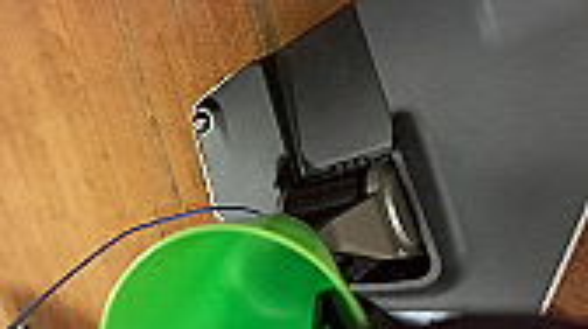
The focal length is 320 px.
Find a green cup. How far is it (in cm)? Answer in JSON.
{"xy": [229, 285], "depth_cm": 17.3}
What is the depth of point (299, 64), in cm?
56.1
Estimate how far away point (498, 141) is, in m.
0.368
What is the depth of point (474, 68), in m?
0.375
